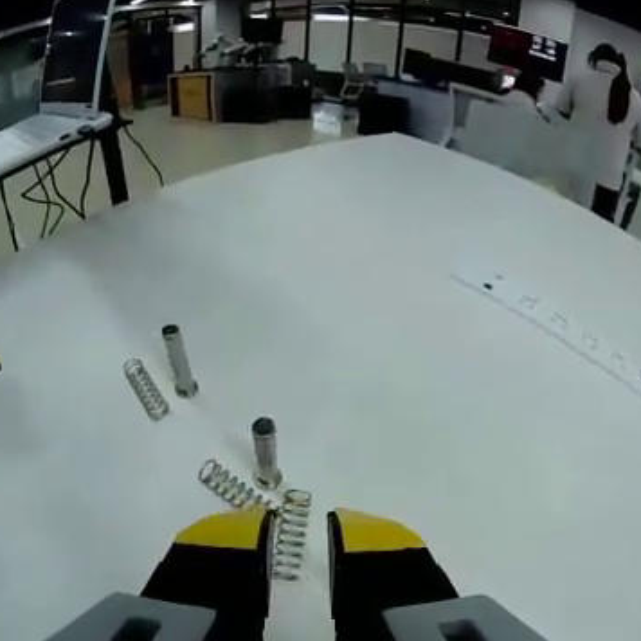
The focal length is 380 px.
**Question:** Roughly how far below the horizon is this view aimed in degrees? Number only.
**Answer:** 40

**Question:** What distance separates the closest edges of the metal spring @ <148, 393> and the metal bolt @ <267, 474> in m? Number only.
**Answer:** 0.073

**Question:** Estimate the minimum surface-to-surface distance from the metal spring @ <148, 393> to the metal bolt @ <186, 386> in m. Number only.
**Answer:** 0.010

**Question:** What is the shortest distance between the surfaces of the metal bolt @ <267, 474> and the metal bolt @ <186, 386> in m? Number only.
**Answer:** 0.071

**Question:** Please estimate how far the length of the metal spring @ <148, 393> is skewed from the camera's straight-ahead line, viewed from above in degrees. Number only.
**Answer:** 45

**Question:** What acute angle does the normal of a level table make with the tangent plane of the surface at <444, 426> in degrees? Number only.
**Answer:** 90

